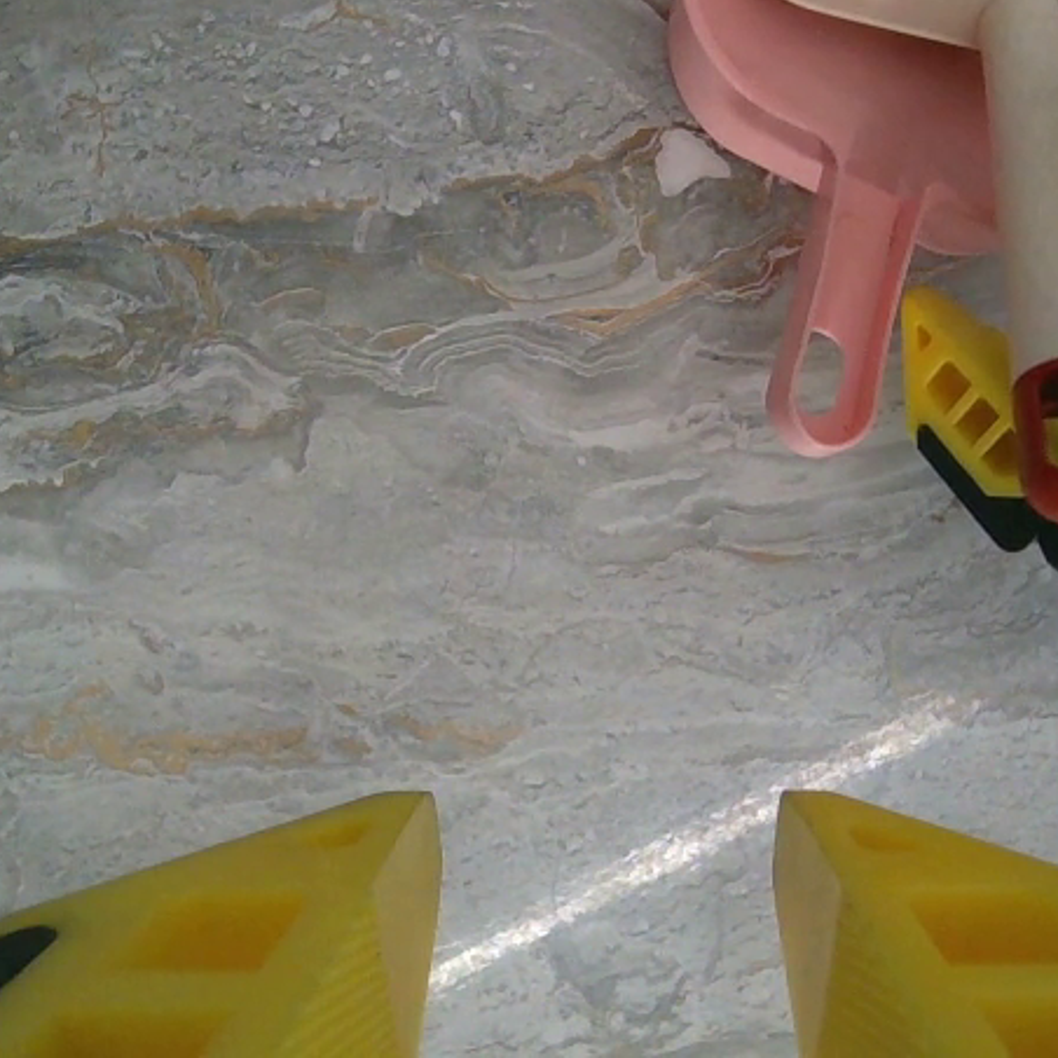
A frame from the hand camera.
The range from the camera to the pink dustpan seen at (871, 115) is 9.6 inches.
The handle seen at (860, 232) is approximately 1.0 inches in width.
The depth of the handle seen at (860, 232) is 9.3 inches.
